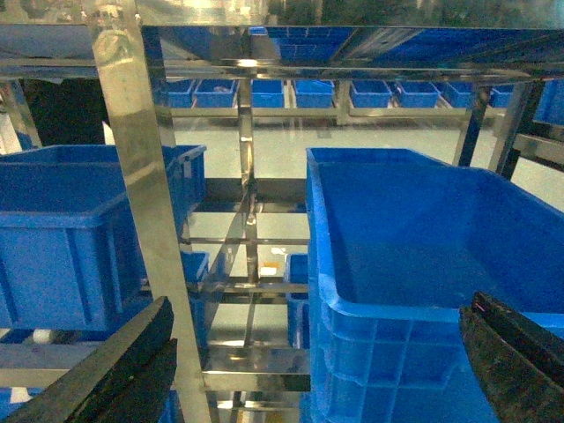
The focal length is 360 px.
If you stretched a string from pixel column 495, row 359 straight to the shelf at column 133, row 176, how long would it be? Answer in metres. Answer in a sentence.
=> The shelf at column 133, row 176 lies at a distance from pixel column 495, row 359 of about 0.284 m.
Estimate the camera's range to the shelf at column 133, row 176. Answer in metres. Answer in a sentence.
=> The distance from the camera to the shelf at column 133, row 176 is 0.296 m.
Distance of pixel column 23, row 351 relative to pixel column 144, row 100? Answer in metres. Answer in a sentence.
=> The real-world distance between pixel column 144, row 100 and pixel column 23, row 351 is approximately 0.399 m.
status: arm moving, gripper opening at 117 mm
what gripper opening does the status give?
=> the status gives a gripper opening of 117 mm.
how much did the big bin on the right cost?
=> i can't tell its price from the photo.
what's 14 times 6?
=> 84
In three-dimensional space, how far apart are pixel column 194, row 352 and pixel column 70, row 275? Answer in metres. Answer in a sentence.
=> The straight-line distance between pixel column 194, row 352 and pixel column 70, row 275 is 0.187 m.
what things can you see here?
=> blue bins, metal shelving, dark gripper fingers
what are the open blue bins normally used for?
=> they're normally used for storing and carrying things.
